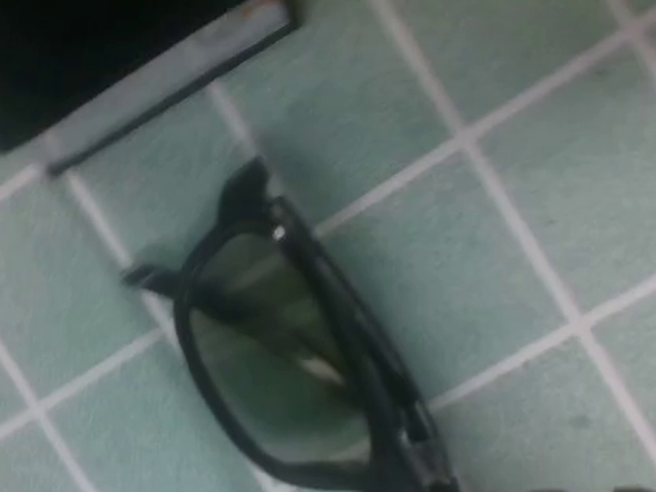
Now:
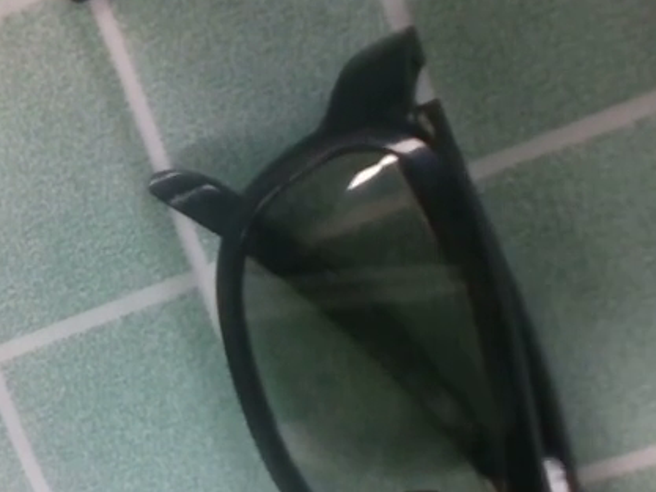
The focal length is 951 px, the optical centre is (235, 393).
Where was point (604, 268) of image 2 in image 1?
[412, 273]
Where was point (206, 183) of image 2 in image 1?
[157, 268]
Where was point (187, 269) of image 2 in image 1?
[156, 325]
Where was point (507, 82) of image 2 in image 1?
[328, 174]
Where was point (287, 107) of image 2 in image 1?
[197, 214]
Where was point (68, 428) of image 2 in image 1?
[97, 445]
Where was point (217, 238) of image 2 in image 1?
[171, 301]
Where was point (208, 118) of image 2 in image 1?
[150, 229]
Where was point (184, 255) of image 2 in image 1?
[152, 317]
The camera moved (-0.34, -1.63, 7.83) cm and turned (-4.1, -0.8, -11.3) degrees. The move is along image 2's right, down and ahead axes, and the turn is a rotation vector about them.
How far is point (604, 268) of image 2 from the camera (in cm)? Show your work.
Same point in image 1: (412, 273)
Lens distortion: small
Without the rotation = (412, 273) rotated by (4.1, 0.8, 11.3) degrees = (455, 242)
Shift in x = 455 - 604 = -149 px
Pixels from centre = 455 - 235 = 220 px
Depth = (focal length * move right - pixels from centre * move ahead) / shift = (951 * (-0.34) - 220 * 7.83) / (-149) = (-323.34 - 1722.6) / (-149) = -2045.94 / (-149) = 13.7 cm
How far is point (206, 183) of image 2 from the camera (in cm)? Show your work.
Same point in image 1: (157, 268)
Lens distortion: small
Without the rotation = (157, 268) rotated by (4.1, 0.8, 11.3) degrees = (202, 187)
Shift in x = 202 - 206 = -4 px, too small to triangulate
Depth by eye ≈ 14.6 cm
